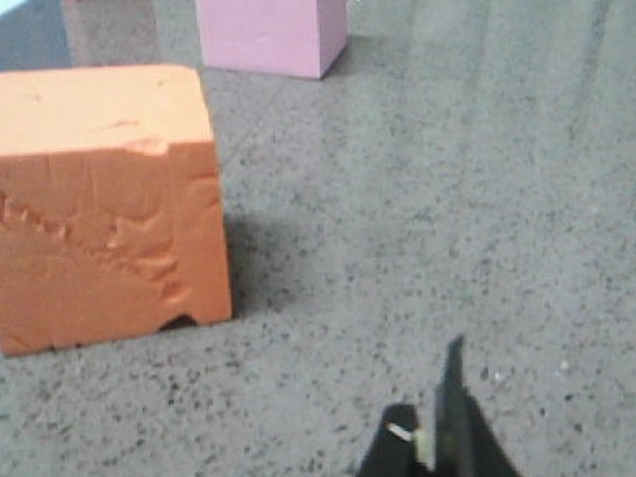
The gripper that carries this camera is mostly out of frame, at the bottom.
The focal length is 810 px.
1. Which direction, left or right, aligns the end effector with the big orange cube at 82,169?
left
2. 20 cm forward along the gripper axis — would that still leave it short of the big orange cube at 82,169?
no
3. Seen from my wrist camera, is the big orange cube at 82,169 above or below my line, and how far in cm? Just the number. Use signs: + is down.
-1.6
